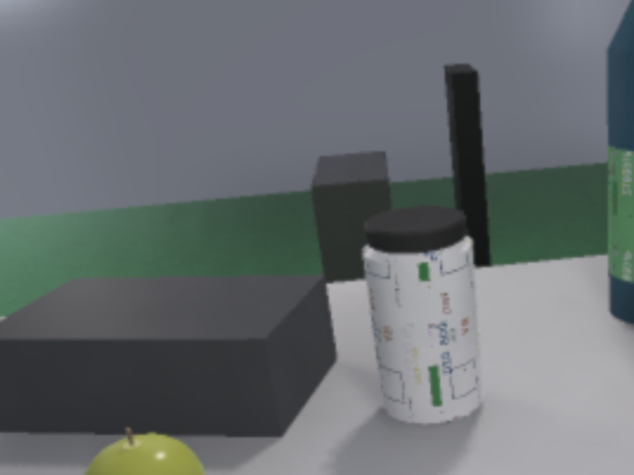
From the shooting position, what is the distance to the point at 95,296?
729mm

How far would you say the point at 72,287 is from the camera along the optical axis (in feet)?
2.50

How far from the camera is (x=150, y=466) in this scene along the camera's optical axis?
19.06 inches

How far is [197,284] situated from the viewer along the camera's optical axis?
0.72 metres

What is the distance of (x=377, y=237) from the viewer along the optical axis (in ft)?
1.85

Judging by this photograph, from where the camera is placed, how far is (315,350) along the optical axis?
2.232 ft

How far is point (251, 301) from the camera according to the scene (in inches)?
26.27

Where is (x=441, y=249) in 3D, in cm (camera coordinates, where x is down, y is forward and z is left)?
(0.7, 55.6, -8.2)

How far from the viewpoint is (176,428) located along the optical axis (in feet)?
2.09

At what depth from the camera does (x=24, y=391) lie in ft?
2.19
